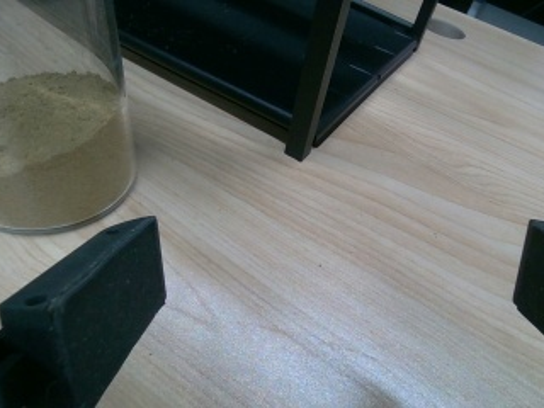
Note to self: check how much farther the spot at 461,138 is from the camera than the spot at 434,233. Roughly 1.4 inches
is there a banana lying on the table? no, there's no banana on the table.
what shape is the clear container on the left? round, like a cylinder
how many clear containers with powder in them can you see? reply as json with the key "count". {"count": 1}
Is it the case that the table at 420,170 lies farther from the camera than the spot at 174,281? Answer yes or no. Yes
